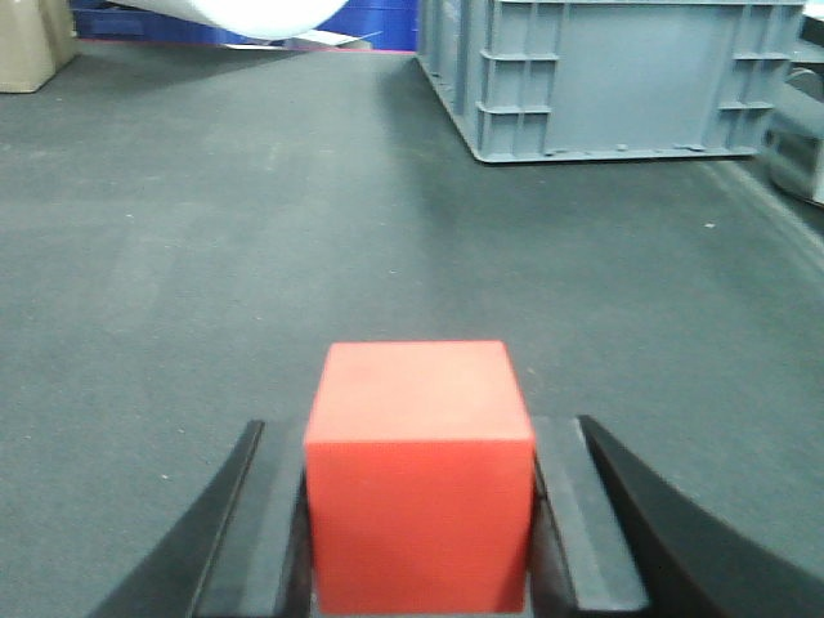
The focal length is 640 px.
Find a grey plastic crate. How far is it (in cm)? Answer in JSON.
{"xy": [618, 77], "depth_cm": 81.6}
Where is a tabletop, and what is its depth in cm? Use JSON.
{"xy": [195, 258], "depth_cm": 64.4}
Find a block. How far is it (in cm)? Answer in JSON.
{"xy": [420, 475], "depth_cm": 9.5}
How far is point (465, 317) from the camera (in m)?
0.574
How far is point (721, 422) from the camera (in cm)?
46.7
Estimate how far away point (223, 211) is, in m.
0.727
